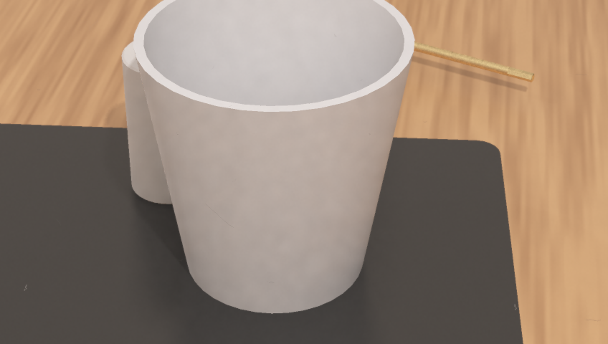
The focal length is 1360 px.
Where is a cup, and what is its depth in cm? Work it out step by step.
Pixel: (274, 167)
Edges: (160, 156), (388, 156)
Apparent span = 388 − 160 = 228 px
Physical span ≈ 6.8 cm
Depth = focal length × physical span / apparent span = 1360 × 6.8 / 228 = 40.6 cm
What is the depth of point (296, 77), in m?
0.448
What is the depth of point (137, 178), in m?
0.471
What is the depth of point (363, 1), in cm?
42.5
